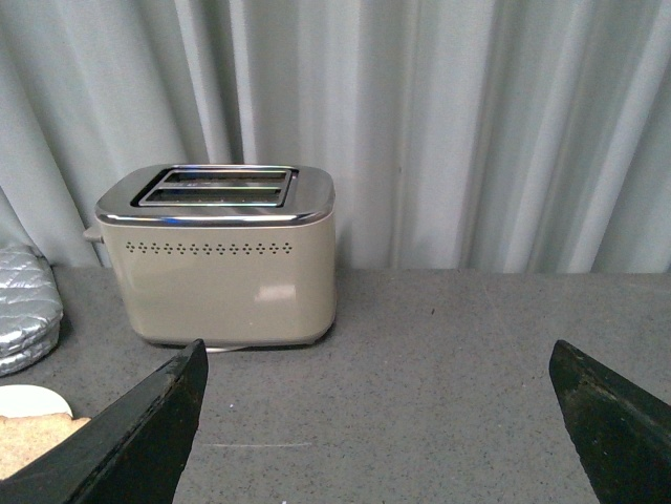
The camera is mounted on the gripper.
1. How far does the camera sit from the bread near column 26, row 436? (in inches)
15.3 in
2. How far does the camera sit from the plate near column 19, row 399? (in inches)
16.9 in
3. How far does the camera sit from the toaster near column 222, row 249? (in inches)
16.5 in
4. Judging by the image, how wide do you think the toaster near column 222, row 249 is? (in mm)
239 mm
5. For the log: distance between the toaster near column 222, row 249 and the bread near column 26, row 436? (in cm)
25.1 cm
